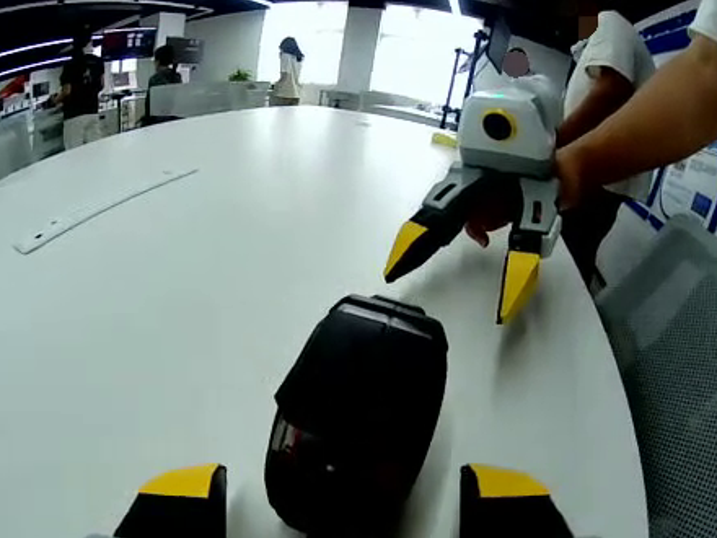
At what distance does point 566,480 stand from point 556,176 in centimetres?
24.1

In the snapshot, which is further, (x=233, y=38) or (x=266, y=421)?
(x=233, y=38)

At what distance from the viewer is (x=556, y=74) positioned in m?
3.85

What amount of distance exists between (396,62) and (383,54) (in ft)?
0.88

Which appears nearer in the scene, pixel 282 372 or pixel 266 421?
pixel 266 421

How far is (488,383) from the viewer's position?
7.71 inches

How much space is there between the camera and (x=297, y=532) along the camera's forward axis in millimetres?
106

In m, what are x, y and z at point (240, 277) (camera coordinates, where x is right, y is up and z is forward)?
(-0.090, -0.005, 0.252)

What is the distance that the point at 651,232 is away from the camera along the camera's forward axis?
152.2 centimetres

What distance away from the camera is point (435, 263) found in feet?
1.06

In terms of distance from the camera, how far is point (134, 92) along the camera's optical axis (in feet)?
8.49

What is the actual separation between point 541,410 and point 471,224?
0.17 metres

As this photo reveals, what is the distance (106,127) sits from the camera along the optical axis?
7.328ft

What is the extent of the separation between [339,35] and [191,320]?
20.592 feet

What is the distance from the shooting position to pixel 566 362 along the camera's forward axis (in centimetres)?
22.5

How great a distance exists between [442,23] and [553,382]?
5910 mm

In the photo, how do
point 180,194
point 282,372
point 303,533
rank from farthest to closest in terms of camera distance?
1. point 180,194
2. point 282,372
3. point 303,533

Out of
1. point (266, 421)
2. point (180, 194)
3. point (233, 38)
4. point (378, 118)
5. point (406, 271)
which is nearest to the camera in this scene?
point (266, 421)

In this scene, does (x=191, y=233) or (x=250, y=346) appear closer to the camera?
(x=250, y=346)

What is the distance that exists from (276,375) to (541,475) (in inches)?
6.19

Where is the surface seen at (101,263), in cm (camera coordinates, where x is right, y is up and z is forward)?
(-22.4, 1.3, 24.1)

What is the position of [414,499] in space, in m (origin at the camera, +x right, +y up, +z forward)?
(0.025, -0.101, 0.126)

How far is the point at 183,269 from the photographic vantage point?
25.0 cm
